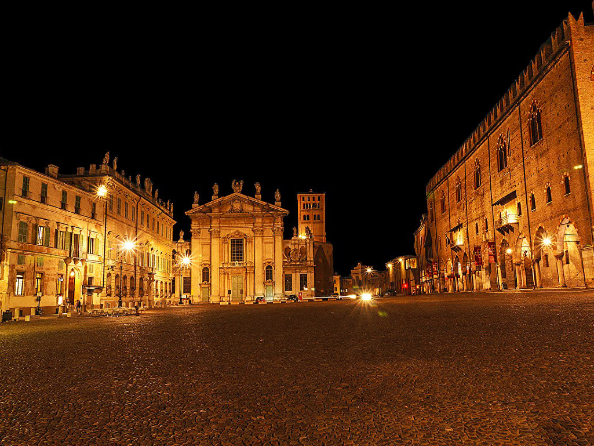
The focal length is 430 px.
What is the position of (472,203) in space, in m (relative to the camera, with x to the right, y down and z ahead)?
(18.43, -2.07, 45.10)

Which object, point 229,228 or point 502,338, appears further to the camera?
point 229,228

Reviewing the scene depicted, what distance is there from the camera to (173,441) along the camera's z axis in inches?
110

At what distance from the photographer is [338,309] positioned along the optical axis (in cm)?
1941

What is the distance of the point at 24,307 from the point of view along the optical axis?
97.0 ft

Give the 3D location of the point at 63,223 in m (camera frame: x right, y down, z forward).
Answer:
(-19.05, 0.00, 35.09)

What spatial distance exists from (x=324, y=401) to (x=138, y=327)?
32.7 ft

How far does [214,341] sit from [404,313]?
746 cm

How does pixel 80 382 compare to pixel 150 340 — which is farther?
pixel 150 340

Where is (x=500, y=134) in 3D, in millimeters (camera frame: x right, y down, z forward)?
(18018, -7849, 37921)

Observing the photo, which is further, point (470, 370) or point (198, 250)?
point (198, 250)

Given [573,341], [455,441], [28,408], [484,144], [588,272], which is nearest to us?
[455,441]

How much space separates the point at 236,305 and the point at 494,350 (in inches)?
1362

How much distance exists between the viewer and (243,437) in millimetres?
2831

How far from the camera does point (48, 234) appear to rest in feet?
110

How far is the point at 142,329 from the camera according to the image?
441 inches

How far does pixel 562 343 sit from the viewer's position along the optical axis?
18.7ft

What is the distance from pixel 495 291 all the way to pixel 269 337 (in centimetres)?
3290

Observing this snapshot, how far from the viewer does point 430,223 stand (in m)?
63.3

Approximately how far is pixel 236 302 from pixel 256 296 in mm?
2626

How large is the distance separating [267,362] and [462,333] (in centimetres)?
371

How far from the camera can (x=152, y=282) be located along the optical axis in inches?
2061

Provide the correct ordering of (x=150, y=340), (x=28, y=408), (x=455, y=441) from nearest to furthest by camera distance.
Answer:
(x=455, y=441) → (x=28, y=408) → (x=150, y=340)
